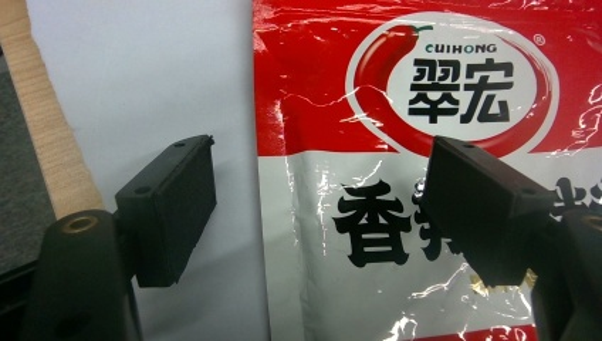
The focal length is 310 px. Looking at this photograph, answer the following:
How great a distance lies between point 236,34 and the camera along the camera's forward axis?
11.7 cm

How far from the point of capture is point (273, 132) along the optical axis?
108mm

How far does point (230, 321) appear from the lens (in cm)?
9.2

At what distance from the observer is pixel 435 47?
123 millimetres

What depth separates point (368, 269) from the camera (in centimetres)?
10.1

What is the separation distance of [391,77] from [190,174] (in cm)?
8.3

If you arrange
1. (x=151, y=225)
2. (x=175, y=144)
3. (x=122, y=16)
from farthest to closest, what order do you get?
(x=122, y=16)
(x=175, y=144)
(x=151, y=225)

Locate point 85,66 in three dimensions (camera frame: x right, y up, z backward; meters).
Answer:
(-0.074, 0.036, -0.106)

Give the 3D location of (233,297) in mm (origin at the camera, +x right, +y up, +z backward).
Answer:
(-21, -39, -94)

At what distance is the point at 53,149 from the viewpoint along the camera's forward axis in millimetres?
101

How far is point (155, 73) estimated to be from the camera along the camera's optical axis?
108 millimetres

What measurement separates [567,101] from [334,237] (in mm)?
112

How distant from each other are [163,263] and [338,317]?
5.7cm

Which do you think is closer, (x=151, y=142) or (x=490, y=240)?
(x=490, y=240)

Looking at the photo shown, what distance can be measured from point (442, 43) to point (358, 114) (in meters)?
0.05

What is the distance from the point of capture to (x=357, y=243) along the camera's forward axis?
10.2cm

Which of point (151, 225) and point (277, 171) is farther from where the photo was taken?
point (277, 171)

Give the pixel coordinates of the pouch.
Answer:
(426, 142)
